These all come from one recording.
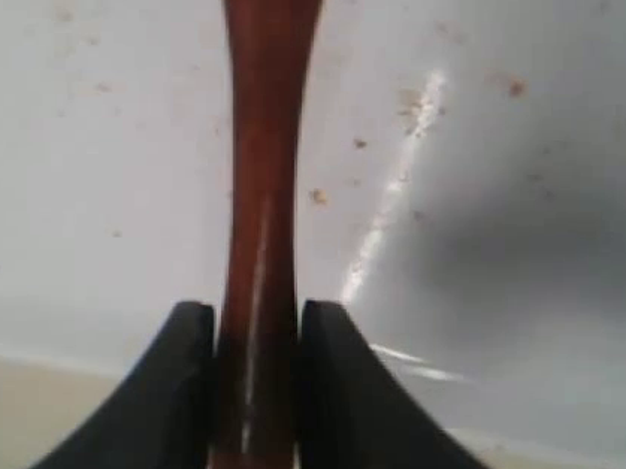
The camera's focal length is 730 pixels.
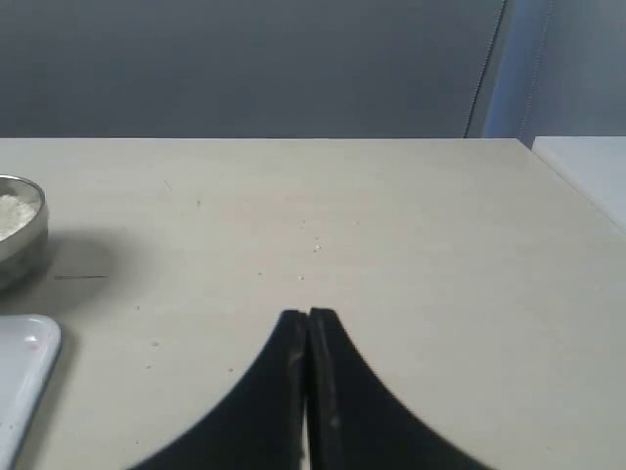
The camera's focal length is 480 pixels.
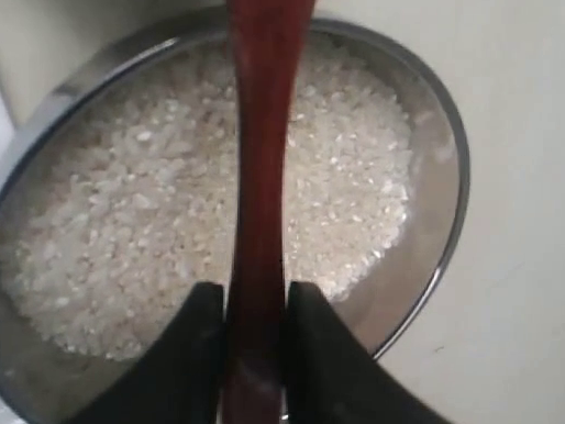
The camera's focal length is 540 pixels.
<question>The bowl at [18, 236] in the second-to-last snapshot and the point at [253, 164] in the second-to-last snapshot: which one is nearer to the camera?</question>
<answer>The bowl at [18, 236] in the second-to-last snapshot.</answer>
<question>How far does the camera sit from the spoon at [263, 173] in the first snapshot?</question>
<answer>0.094 m.</answer>
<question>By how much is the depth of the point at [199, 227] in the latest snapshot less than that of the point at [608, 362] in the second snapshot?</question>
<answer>0.183 m.</answer>
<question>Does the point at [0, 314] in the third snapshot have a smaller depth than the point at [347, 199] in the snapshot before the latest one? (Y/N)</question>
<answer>Y.</answer>
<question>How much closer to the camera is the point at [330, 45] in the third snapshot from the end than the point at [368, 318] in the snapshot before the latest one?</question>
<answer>0.258 m.</answer>
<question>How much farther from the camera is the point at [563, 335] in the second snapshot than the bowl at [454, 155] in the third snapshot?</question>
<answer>0.222 m.</answer>
